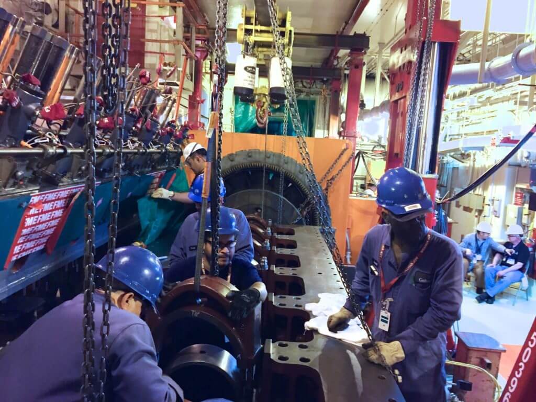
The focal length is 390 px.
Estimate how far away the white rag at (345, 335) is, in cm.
223.0
